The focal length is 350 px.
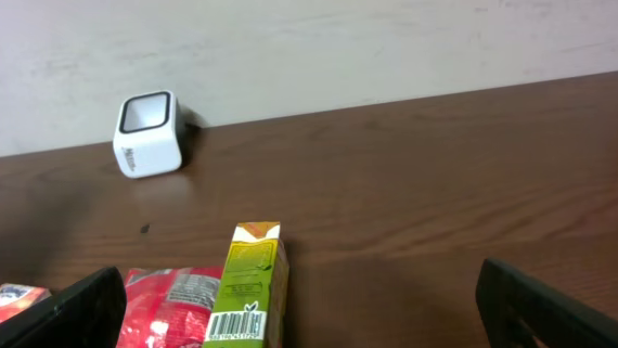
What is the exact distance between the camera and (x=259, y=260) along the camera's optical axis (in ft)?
0.853

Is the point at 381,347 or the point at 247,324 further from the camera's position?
the point at 381,347

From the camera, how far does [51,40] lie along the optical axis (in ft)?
1.751

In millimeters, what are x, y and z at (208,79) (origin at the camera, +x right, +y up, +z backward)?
(-168, 158, -577)

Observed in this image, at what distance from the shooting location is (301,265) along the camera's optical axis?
1.068 ft

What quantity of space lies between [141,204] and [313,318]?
0.283 meters

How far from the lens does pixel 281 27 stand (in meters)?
0.539

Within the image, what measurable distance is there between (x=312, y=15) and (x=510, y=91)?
0.345m

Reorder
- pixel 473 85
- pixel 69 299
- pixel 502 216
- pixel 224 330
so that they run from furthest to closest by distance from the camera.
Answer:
pixel 473 85, pixel 502 216, pixel 224 330, pixel 69 299

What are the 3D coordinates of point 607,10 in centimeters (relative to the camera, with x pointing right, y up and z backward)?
(45.1, 24.8, -54.4)

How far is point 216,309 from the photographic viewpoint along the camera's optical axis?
0.227m

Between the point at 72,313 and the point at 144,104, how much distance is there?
0.511 m

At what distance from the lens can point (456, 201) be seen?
0.373m

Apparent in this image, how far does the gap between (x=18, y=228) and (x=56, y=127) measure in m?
0.253

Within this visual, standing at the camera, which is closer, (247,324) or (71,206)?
(247,324)

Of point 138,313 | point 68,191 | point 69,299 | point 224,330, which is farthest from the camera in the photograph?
point 68,191

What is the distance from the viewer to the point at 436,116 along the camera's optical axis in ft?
1.774

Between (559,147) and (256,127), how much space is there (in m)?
0.427

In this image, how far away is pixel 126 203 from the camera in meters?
0.449

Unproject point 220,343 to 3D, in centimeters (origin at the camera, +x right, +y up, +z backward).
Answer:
(-5.2, -10.0, -20.7)

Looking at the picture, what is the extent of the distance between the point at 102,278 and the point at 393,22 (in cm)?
55.4

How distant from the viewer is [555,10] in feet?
1.773

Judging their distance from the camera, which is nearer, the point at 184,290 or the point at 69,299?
the point at 69,299
